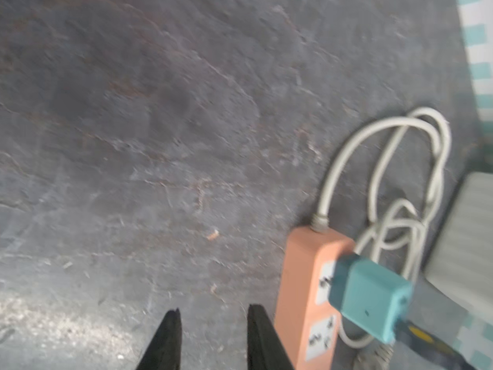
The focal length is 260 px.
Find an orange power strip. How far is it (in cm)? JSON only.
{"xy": [308, 322], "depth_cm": 20.7}
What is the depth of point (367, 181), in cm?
26.3
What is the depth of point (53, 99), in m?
0.119
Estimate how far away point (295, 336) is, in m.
0.212
